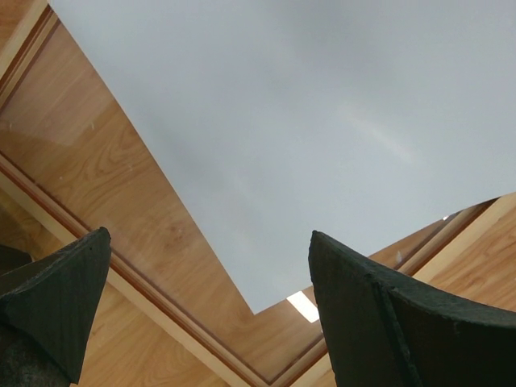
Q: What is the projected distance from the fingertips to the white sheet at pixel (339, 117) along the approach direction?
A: Approx. 171mm.
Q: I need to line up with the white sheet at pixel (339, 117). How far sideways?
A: Right: 115mm.
